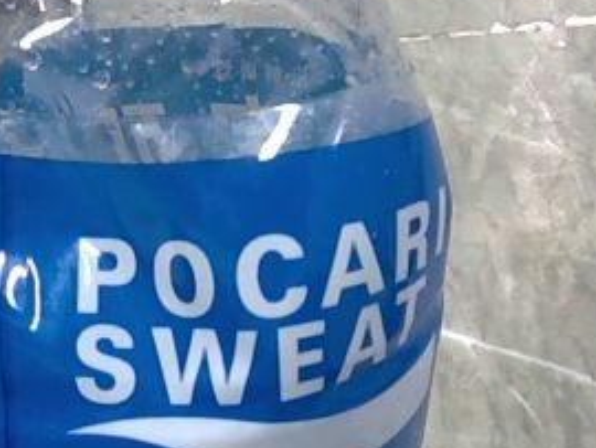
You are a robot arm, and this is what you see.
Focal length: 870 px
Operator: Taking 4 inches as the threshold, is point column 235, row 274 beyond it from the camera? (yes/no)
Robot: No.
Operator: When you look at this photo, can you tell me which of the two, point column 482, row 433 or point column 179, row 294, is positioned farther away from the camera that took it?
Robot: I'd go with point column 482, row 433.
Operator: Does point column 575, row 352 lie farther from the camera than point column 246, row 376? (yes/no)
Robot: Yes.
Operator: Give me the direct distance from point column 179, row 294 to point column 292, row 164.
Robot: About 0.5 inches.
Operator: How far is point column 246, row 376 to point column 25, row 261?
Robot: Just about 0.7 inches.
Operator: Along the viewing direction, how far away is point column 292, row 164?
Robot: It's 2.6 inches away.
